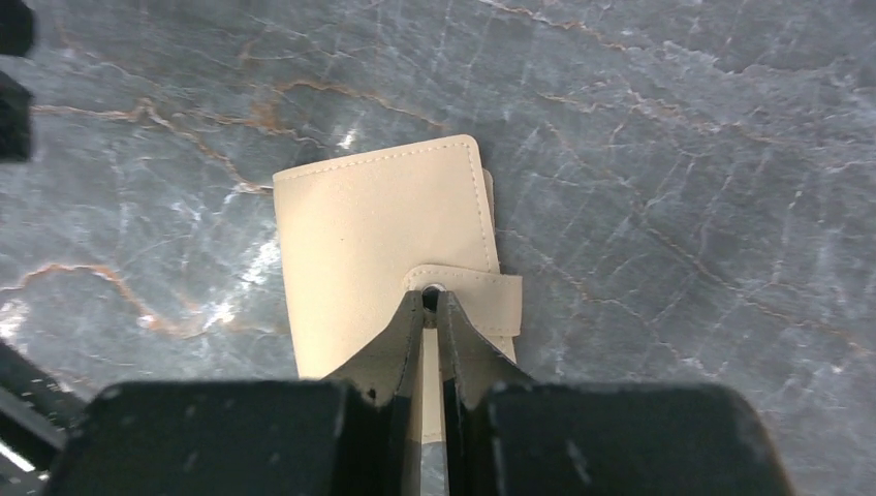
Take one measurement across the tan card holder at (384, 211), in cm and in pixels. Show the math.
True span ≈ 8.1 cm
Opposite edges: (283, 272), (495, 246)
Span in the image = sqrt((495 - 283)^2 + (272 - 246)^2) = 214 px
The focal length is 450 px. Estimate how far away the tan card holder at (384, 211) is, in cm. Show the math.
Depth = focal length * true span / span in the image = 450 * 8.1 / 214 = 17.0 cm
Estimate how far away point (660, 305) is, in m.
0.169
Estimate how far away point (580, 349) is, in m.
0.171
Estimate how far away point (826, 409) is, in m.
0.170
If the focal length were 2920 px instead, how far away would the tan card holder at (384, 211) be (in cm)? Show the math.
Depth = focal length * true span / span in the image = 2920 * 8.1 / 214 = 110.5 cm
